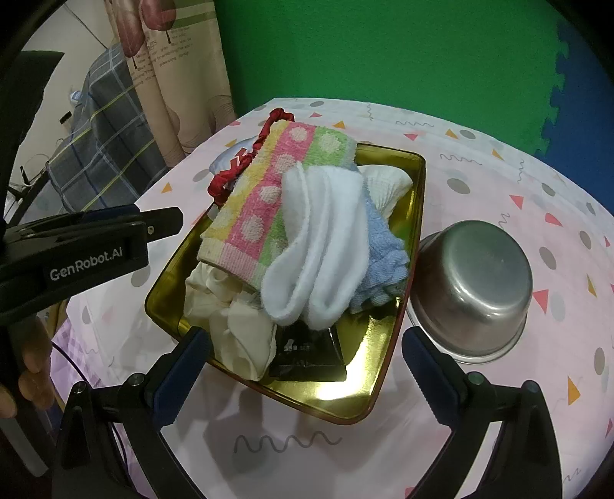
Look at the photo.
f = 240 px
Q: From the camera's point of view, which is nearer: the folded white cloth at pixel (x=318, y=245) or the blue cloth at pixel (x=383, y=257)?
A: folded white cloth
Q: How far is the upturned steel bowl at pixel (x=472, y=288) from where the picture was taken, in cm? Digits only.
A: 13
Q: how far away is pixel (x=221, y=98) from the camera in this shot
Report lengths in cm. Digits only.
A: 49
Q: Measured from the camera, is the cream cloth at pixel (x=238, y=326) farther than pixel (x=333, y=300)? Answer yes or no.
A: yes
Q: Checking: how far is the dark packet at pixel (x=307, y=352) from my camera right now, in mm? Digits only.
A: 147
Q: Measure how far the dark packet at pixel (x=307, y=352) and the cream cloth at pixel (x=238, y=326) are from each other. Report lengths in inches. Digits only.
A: 2
